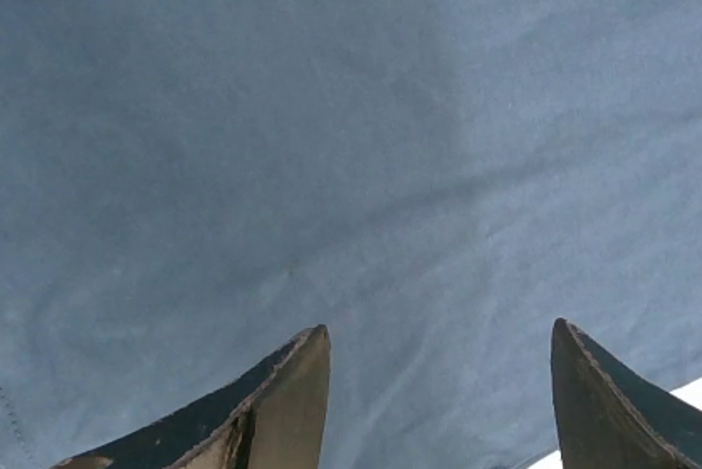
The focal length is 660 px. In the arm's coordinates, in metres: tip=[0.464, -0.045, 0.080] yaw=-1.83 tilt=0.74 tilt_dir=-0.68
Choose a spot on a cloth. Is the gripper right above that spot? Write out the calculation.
Cloth: at (425, 105)
Spot straight below the gripper: (367, 277)
Error right in the image ~ 0.019 m
Error up in the image ~ 0.053 m
Image right, in the arm's axes = (cos(yaw), sin(yaw)) = (cos(-1.83), sin(-1.83)) = (-0.256, -0.967)
Image up, in the arm's axes = (-sin(yaw), cos(yaw)) = (0.967, -0.256)
Move = error right * image right + error up * image up = 0.019 * (-0.256, -0.967) + 0.053 * (0.967, -0.256) = (0.046, -0.032) m
New position = tip + move = (0.464, -0.045) + (0.046, -0.032) = (0.510, -0.077) m
Length of the move = sqrt(0.046**2 + (-0.032)**2) = 0.056 m
Lined up (within 0.02 m)? 0.056 >= 0.02, so no
